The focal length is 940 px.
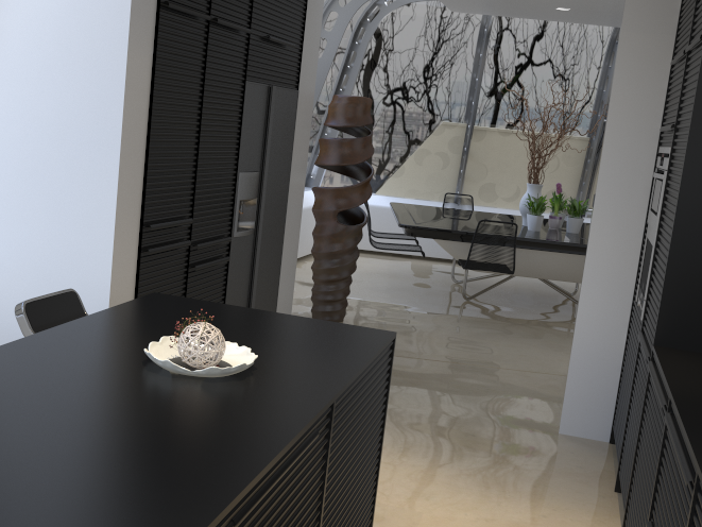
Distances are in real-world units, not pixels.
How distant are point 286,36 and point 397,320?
285 centimetres

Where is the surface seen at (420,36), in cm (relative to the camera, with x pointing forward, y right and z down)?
(1156, 83, -276)

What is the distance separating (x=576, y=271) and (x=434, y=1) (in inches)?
155

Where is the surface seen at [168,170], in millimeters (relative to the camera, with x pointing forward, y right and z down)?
(4749, -931, -474)

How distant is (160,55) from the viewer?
4.49 meters

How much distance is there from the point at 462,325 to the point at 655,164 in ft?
10.8

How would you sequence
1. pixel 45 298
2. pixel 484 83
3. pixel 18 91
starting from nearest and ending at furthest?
pixel 45 298, pixel 18 91, pixel 484 83

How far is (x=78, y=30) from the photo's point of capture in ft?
13.9

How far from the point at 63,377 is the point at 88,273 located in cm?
193

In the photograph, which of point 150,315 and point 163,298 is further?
point 163,298

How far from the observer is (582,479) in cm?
475

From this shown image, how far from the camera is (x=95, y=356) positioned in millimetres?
2756

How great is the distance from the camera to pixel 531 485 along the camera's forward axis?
458cm

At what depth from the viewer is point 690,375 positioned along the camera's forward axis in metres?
3.44

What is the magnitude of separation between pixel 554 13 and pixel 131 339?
303 inches

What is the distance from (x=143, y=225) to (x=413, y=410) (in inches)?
78.1

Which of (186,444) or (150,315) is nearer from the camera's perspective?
(186,444)

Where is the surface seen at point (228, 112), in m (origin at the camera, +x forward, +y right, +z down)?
(5.44, -0.71, -0.88)

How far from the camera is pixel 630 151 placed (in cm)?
519

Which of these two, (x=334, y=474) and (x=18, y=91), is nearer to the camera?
(x=334, y=474)

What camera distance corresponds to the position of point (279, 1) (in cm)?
598

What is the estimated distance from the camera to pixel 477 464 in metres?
4.76

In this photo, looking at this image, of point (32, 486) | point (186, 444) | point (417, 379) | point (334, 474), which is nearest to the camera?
point (32, 486)
